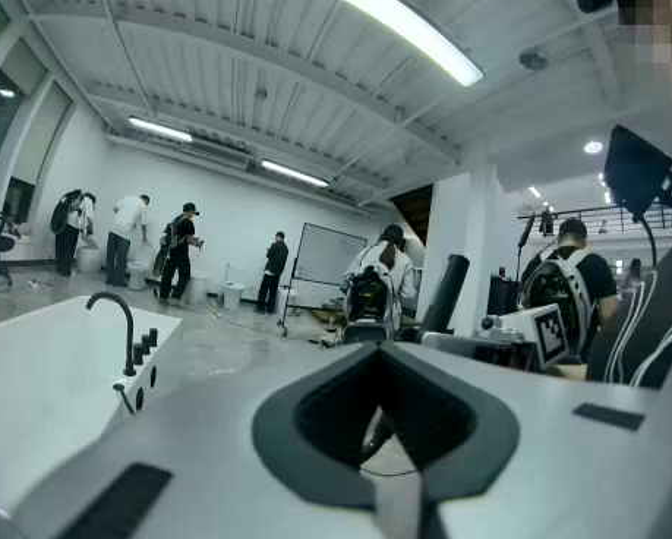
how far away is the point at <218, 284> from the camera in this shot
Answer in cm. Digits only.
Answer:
421.3
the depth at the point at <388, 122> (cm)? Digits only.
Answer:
182.5
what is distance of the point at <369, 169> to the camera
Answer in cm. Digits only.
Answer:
340.1
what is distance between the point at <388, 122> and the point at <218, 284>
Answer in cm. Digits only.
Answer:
405.6
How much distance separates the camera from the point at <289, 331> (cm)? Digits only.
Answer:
329.6
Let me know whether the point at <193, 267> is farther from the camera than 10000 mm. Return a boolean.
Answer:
False
